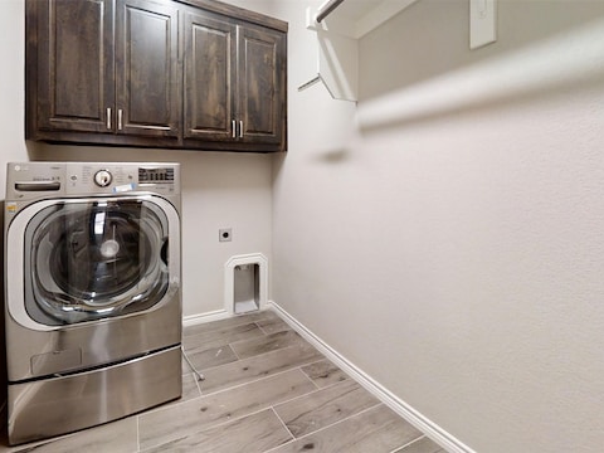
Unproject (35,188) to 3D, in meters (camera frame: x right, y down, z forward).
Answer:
(-1.12, -0.16, 1.13)

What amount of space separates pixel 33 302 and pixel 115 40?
1485 mm

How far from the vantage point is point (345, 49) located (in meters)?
1.60

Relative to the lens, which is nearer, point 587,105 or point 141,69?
point 587,105

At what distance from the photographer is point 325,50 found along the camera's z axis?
1.56 m

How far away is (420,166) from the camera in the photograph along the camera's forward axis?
135 cm

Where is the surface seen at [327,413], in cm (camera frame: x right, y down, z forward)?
(11, 91, 148)

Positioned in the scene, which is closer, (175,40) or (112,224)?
(112,224)

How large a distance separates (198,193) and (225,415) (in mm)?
1551

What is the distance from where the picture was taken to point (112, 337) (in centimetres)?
130

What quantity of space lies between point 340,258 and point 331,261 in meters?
0.10

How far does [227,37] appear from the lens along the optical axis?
200 centimetres

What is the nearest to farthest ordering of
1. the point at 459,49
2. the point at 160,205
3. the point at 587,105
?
the point at 587,105, the point at 459,49, the point at 160,205

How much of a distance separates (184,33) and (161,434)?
2.25 metres

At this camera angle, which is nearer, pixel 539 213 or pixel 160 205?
pixel 539 213

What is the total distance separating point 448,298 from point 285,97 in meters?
1.79

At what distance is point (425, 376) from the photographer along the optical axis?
54.6 inches

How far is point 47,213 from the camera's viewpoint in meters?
1.16

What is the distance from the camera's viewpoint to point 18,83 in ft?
4.45

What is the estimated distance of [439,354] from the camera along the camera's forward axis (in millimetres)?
1322

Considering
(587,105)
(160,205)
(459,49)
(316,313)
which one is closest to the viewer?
(587,105)

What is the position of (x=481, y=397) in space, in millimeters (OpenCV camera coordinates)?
(651, 631, 1192)

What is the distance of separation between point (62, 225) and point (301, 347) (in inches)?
62.9
